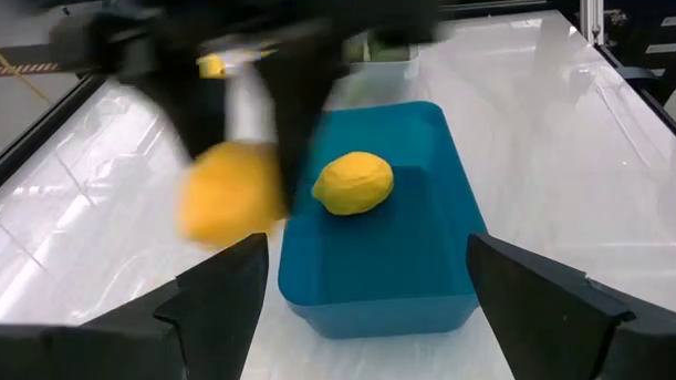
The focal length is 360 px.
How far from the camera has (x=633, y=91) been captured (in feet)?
1.335

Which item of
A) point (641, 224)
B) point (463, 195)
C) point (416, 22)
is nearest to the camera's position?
point (416, 22)

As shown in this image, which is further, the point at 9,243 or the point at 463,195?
the point at 9,243

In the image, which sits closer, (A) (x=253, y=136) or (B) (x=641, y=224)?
(B) (x=641, y=224)

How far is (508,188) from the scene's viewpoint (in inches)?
12.91

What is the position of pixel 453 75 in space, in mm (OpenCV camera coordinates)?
(151, -150, 473)

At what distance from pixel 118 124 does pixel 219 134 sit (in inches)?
14.33

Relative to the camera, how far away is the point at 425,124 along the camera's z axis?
32.8cm

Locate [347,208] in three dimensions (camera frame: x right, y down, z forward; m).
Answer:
(0.008, 0.016, 0.301)

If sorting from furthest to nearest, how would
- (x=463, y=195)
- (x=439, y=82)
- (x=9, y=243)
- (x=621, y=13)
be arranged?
(x=621, y=13) → (x=439, y=82) → (x=9, y=243) → (x=463, y=195)

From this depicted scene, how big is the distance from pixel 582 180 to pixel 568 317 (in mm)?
317

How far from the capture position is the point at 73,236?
34.4cm

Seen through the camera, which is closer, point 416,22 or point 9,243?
point 416,22

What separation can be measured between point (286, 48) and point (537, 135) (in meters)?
0.331

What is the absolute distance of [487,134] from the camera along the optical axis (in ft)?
1.258

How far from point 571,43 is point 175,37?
54.3 cm

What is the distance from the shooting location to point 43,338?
36 millimetres

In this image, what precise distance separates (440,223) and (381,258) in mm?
60

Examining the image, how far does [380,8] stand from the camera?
0.115 metres

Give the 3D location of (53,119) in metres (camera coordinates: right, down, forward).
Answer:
(-0.393, -0.098, 0.487)

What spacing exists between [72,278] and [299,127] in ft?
0.934

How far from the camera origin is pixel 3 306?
0.295 meters

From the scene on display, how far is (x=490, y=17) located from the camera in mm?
588
